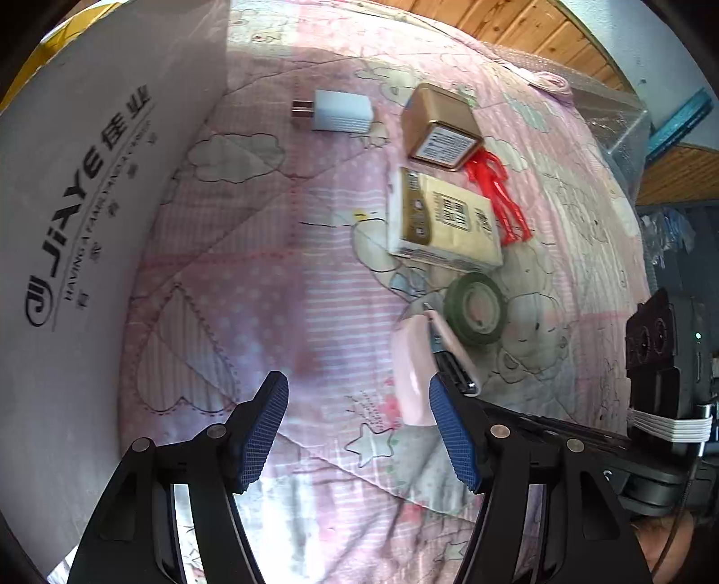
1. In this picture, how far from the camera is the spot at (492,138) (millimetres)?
231
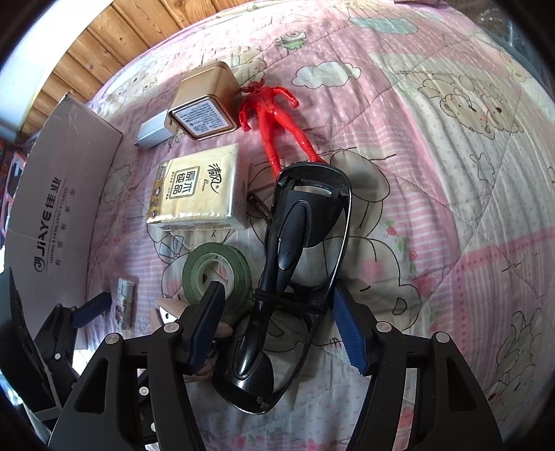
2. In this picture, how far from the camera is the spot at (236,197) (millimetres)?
126
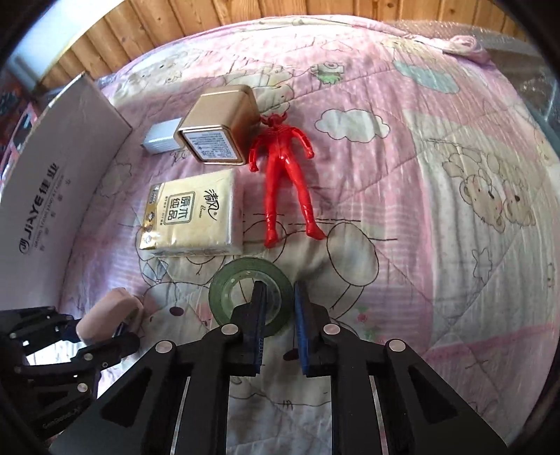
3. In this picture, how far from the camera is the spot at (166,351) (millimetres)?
62
